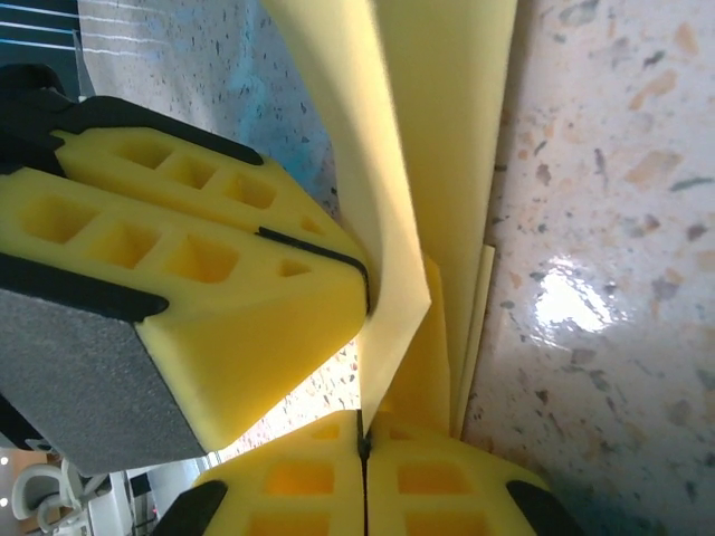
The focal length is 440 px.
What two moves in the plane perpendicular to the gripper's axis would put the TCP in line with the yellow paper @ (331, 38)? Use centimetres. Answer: 0.6 left; 7.5 up
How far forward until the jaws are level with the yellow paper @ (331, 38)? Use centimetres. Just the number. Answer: 1.3
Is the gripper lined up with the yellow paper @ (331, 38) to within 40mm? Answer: no
